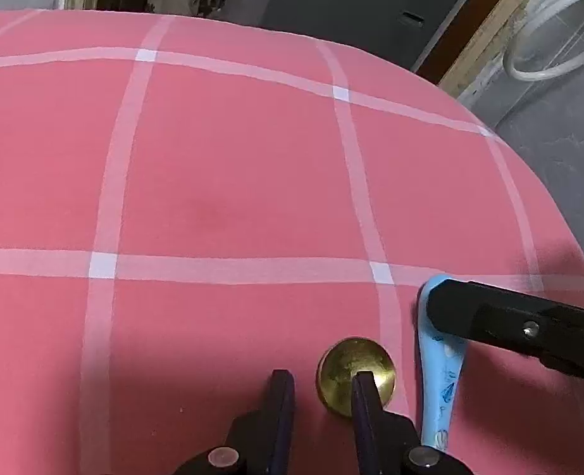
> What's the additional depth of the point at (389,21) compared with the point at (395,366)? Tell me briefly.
The point at (389,21) sits deeper in the scene than the point at (395,366), by 79.1 cm.
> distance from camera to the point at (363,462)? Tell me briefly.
The z-distance from the camera to the point at (363,462) is 8.2 cm.
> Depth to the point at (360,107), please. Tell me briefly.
Measured from the camera, the point at (360,107) is 19.9 cm away.
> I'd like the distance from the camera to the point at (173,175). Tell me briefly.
The depth of the point at (173,175) is 14.3 cm.
